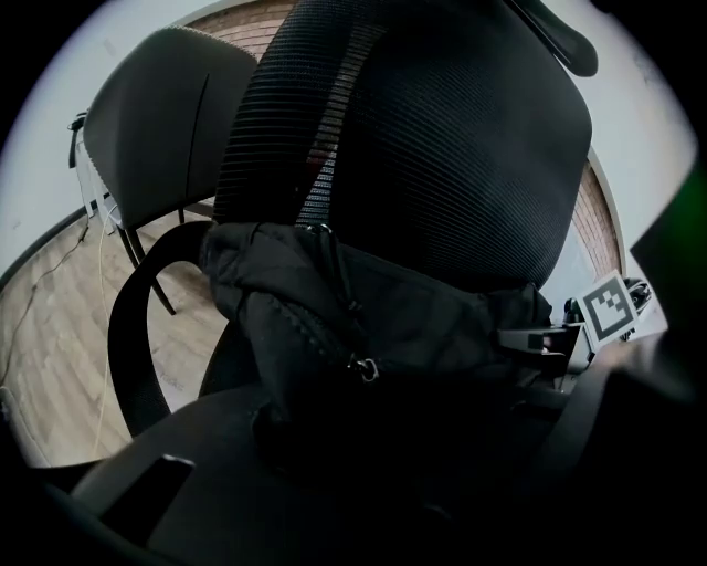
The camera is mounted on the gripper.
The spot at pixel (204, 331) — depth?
480 mm

